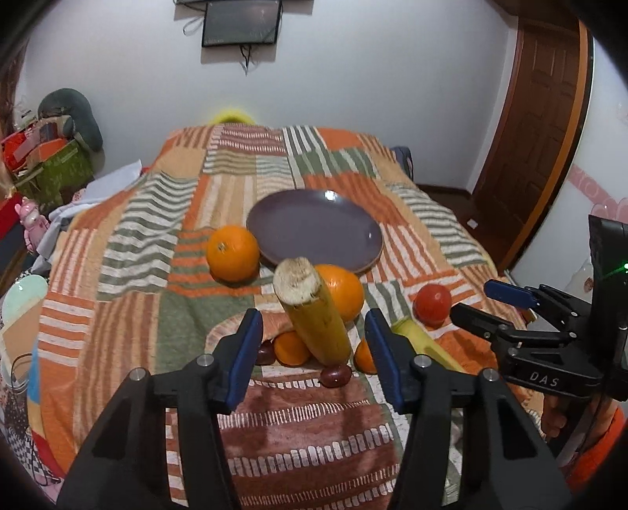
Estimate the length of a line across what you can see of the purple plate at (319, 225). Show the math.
Real size ≈ 19.5 cm
Edge pixels: (247, 221), (381, 235)
Apparent size = √((381 - 247)² + (235 - 221)²) = 135 px
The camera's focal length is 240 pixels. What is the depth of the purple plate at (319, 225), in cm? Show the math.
Distance = focal length × real size / apparent size = 240 × 19.5 / 135 = 34.7 cm
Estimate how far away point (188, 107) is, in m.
1.05
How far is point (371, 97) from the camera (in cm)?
127.4
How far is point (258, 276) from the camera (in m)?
0.28
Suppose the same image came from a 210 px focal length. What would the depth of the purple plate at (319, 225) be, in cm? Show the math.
Distance = focal length × real size / apparent size = 210 × 19.5 / 135 = 30.3 cm
